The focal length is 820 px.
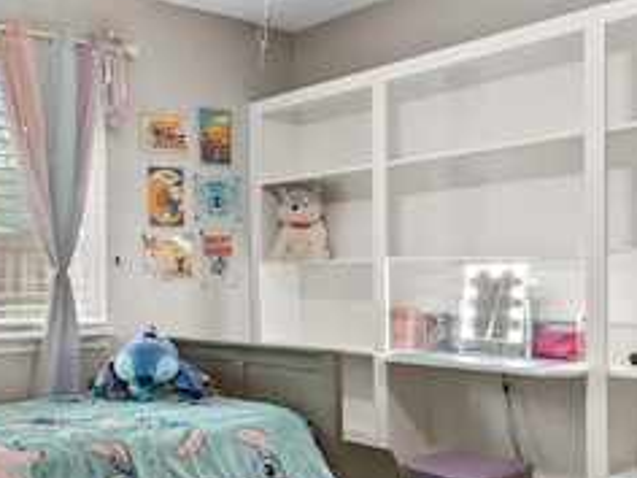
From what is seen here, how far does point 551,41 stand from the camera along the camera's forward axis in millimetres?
3351

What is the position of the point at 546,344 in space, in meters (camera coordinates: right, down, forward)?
(0.85, 0.42, 3.49)

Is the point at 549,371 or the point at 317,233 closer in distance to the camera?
the point at 549,371

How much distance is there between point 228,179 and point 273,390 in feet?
4.30

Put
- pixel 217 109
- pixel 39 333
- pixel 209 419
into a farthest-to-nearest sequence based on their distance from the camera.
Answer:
pixel 217 109 > pixel 39 333 > pixel 209 419

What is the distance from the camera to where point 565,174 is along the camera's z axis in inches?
142

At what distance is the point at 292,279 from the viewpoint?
14.5ft

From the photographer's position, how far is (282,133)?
4.38 meters

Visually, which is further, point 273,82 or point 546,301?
point 273,82

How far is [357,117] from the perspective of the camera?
14.0 feet

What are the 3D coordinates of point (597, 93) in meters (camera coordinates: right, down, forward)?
(0.94, -0.50, 3.20)

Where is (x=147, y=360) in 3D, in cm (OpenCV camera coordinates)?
(-70, 49, 326)

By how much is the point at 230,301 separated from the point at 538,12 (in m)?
1.86

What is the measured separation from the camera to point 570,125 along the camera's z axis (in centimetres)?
356

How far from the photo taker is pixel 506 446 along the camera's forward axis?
3.71 m

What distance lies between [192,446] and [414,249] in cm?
174

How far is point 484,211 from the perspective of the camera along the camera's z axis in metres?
3.82

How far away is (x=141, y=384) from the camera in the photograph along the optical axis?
10.6 ft

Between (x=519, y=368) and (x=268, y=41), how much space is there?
7.30 feet

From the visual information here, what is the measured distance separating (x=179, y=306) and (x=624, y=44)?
2113mm

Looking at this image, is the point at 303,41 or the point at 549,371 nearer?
the point at 549,371

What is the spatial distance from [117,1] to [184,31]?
40 cm

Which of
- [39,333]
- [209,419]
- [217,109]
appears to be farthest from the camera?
[217,109]
